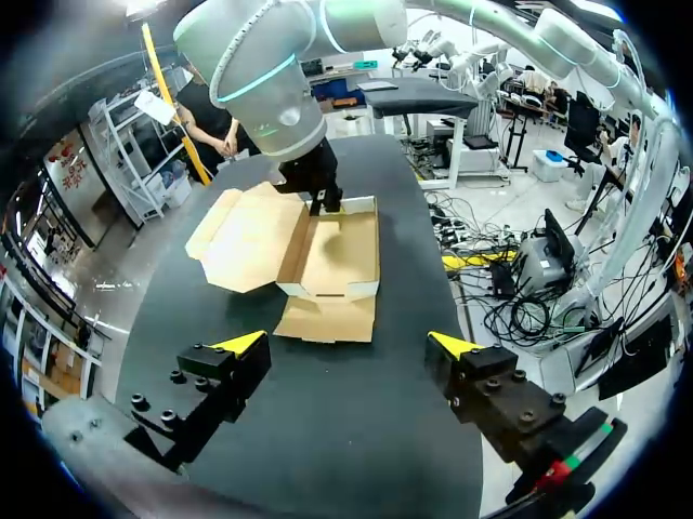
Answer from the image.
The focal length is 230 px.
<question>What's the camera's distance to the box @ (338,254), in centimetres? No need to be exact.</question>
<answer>39 centimetres</answer>
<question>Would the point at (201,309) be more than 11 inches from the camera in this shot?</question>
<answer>yes</answer>
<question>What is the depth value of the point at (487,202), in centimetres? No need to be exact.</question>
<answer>153 centimetres</answer>
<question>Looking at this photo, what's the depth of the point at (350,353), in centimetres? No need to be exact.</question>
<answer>28 centimetres</answer>
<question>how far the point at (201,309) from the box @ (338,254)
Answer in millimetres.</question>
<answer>279 millimetres</answer>
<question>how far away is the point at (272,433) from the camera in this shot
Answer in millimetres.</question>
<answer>215 millimetres</answer>
